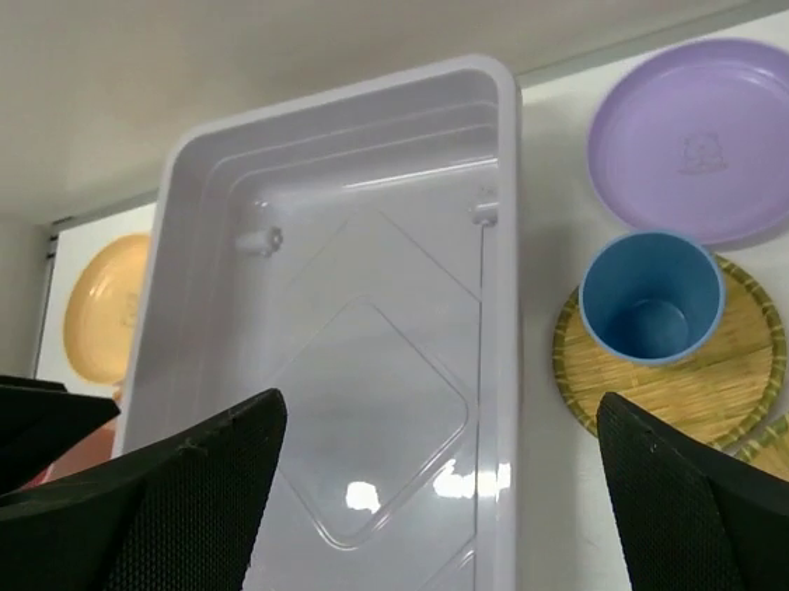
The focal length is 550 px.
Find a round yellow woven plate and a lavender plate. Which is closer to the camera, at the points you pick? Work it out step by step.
Round yellow woven plate: pixel (715, 395), depth ~ 42.7 cm
Lavender plate: pixel (715, 139), depth ~ 48.4 cm
Depths: 42.7 < 48.4
Answer: round yellow woven plate
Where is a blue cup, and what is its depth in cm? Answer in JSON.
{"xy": [652, 290], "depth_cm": 44.4}
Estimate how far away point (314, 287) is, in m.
0.61
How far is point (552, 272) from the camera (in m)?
0.51
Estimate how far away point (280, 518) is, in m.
0.55
